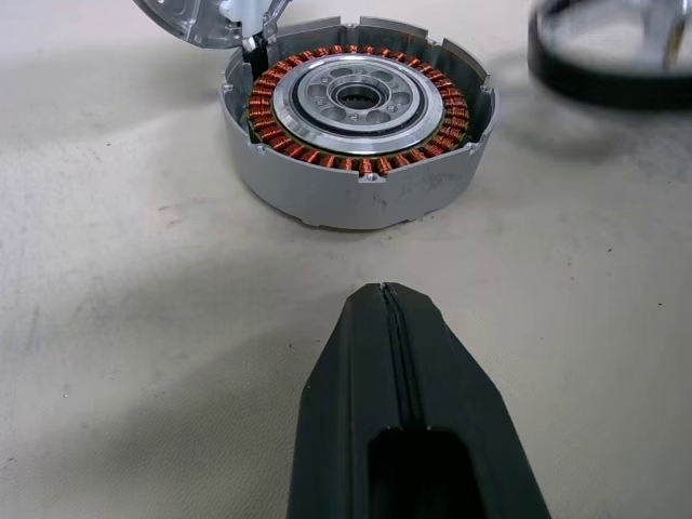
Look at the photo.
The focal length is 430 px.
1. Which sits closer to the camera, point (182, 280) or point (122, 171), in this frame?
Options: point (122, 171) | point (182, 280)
point (182, 280)
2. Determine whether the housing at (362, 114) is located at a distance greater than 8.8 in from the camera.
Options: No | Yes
No
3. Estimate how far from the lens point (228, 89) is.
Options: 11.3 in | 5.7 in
5.7 in
